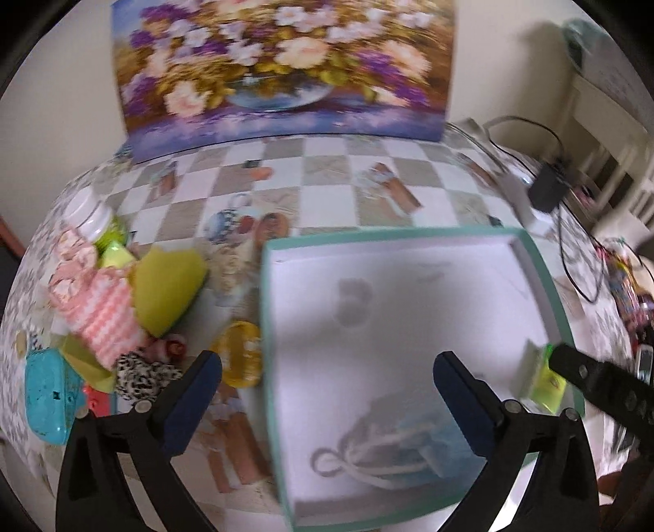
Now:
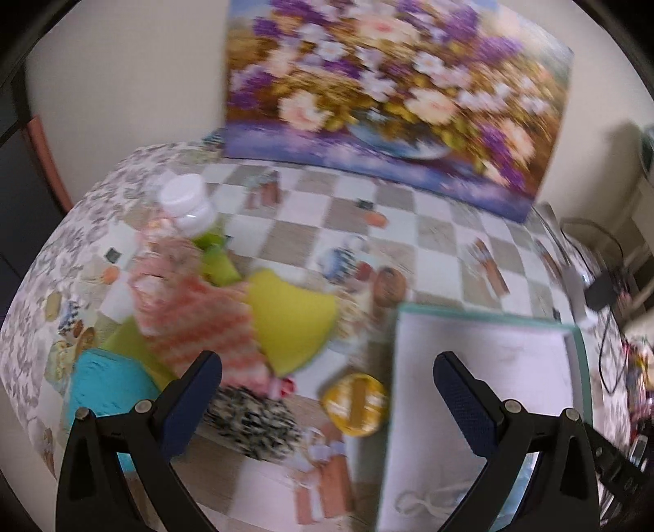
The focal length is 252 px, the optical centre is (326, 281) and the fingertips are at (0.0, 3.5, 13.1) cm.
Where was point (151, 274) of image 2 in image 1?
[64, 278]
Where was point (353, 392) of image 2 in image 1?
[230, 341]
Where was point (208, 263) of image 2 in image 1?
[108, 257]
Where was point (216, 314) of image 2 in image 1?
[107, 295]
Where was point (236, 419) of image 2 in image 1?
[129, 384]
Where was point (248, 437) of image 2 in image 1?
[140, 399]
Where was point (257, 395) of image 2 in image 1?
[149, 360]
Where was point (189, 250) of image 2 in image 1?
[88, 249]
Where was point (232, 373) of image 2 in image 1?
[124, 343]
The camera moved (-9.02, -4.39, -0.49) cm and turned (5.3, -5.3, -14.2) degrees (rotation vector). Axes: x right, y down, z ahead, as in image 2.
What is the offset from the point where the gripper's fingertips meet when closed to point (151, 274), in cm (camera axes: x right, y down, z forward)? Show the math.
Match in image 1: (64, 278)
Lens distortion: too large to triangulate
Depth ≈ 17.3 cm
Right of the camera ≈ -14.6 cm
Down from the camera ≈ -0.6 cm
From the fingertips = (right, down, depth) - fingertips = (-14.6, -0.6, 17.3) - (0.0, 3.5, 13.1) = (-14.6, -4.1, 4.2) cm
Between the fingers? no
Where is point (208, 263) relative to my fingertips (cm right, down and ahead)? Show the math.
Match in image 1: (108, 257)
Lens distortion: too large to triangulate
Depth ≈ 22.3 cm
Right of the camera ≈ -11.3 cm
Down from the camera ≈ -1.7 cm
From the fingertips = (right, down, depth) - fingertips = (-11.3, -1.7, 22.3) - (0.0, 3.5, 13.1) = (-11.3, -5.2, 9.2) cm
Between the fingers? no
